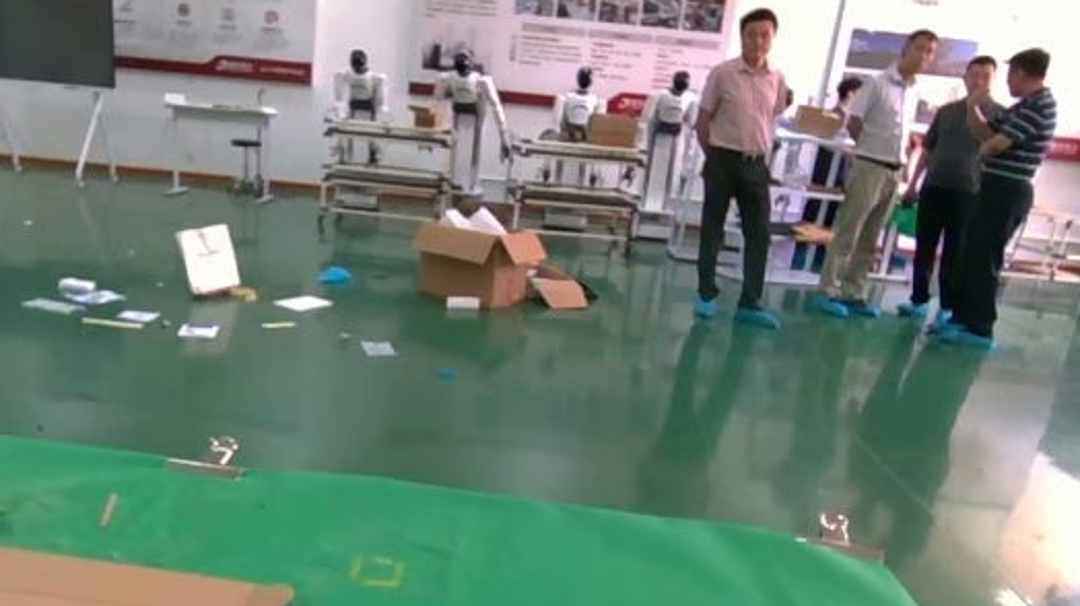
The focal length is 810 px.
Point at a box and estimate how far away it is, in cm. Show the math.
Position in the image: (462, 264)
Edges: (421, 261), (525, 271)
Span in the image = √((525 - 421)² + (271 - 261)²) = 104 px
Actual span ≈ 57.1 cm
Depth = focal length × actual span / span in the image = 810 × 57.1 / 104 = 444.7 cm
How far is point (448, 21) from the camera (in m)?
5.907
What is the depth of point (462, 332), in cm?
399.5
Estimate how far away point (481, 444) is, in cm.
281.5
